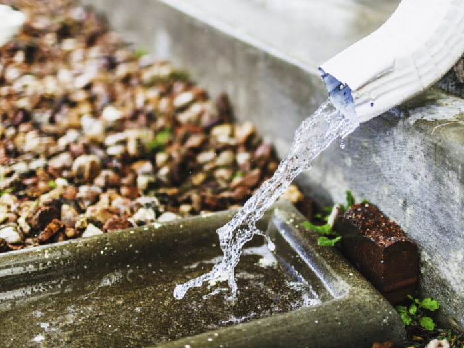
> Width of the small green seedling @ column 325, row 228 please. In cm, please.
4.2 centimetres
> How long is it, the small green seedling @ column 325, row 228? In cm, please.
7.9 centimetres
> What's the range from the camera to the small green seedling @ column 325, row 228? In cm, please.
112.4 centimetres
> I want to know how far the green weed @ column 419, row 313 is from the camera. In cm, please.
102.9 centimetres
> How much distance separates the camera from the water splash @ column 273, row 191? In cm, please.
113.6 centimetres
